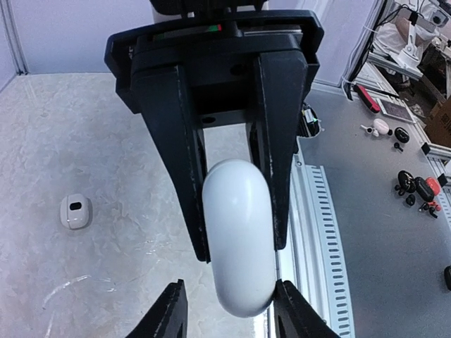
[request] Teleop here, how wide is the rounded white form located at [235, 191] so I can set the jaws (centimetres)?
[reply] 2.2 cm
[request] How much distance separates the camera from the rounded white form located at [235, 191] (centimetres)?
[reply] 7.6 cm
